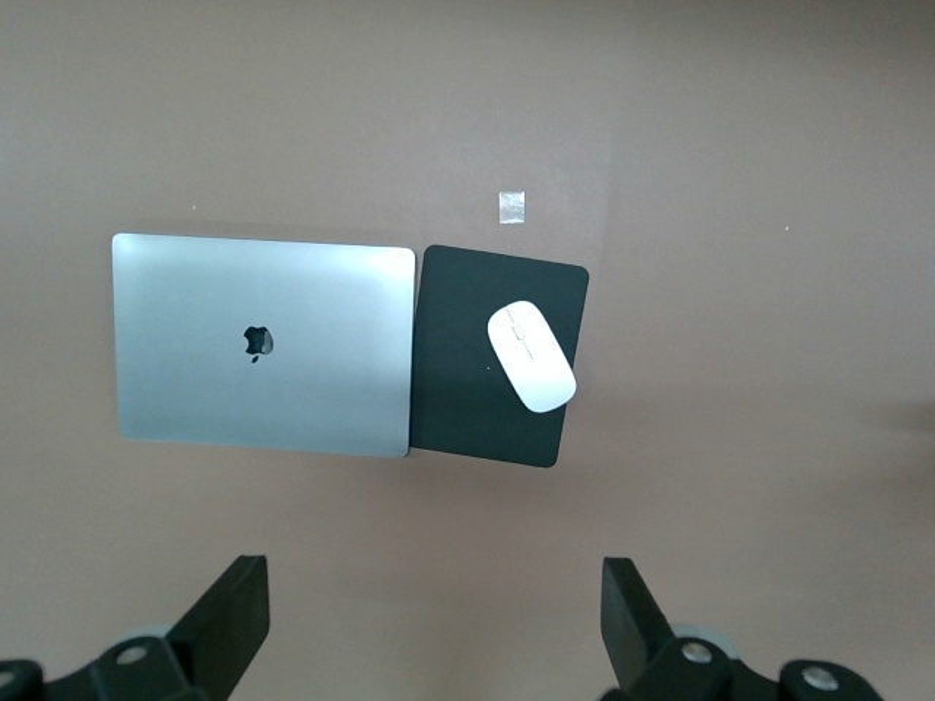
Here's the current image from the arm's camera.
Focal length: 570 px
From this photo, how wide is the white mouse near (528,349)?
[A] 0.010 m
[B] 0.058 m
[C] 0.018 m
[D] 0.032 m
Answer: B
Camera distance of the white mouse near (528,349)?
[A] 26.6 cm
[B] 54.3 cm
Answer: B
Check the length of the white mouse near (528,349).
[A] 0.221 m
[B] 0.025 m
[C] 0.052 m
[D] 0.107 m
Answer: D
